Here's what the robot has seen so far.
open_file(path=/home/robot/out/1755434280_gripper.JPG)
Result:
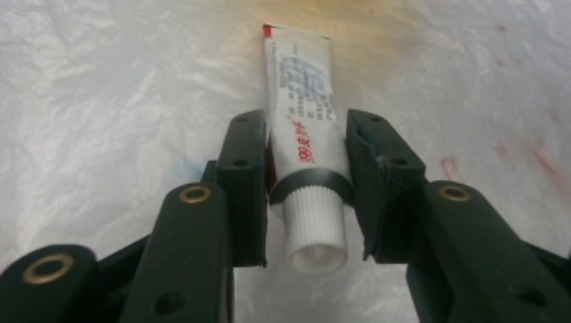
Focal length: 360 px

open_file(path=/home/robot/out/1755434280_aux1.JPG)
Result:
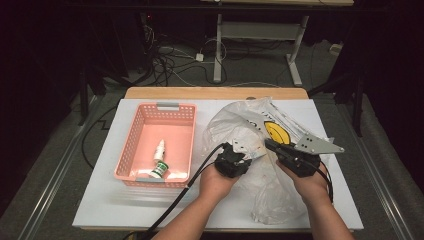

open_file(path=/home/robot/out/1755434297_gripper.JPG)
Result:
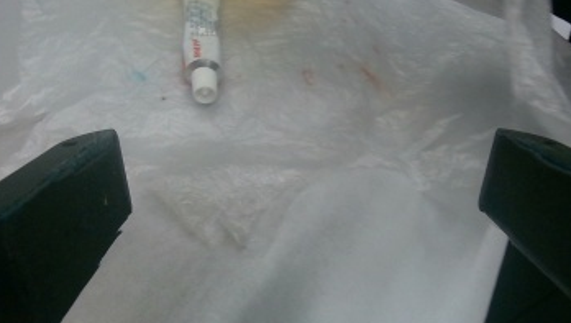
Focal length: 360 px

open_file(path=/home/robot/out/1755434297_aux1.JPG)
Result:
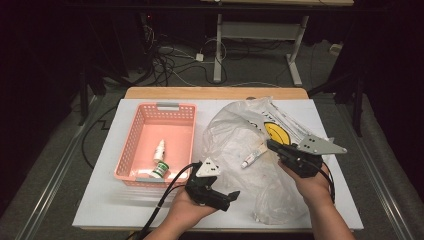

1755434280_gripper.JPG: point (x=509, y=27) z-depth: 20 centimeters
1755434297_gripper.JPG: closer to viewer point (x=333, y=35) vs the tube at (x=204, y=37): the tube at (x=204, y=37)
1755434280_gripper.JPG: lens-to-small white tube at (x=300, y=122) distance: 10 centimeters
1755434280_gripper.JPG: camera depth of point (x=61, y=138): 14 centimeters
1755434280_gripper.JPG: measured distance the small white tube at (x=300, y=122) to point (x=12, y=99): 13 centimeters
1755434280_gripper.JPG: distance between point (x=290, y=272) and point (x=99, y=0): 16 centimeters
